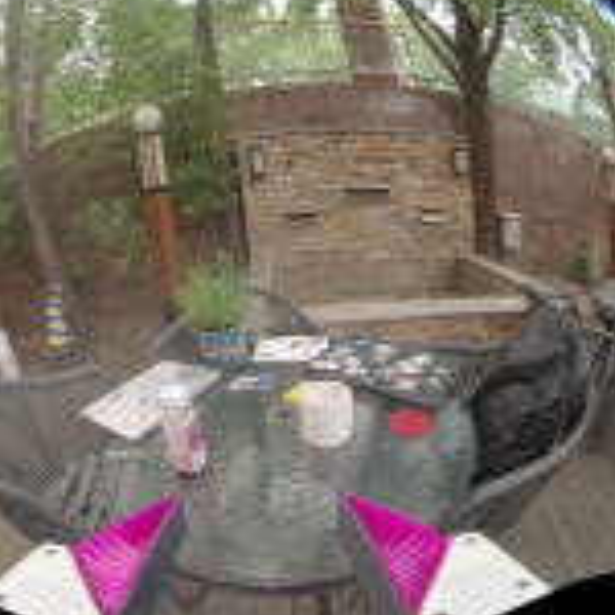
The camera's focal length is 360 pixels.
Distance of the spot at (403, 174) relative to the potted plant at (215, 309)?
around 3.1 m
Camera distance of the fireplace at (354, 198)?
around 3.5 m
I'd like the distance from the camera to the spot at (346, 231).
around 3.5 m
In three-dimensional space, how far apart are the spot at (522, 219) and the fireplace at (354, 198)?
around 2.1 m
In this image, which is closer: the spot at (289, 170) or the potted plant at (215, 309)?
the potted plant at (215, 309)
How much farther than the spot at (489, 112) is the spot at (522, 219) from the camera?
around 0.5 m
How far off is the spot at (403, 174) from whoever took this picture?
around 3.4 m
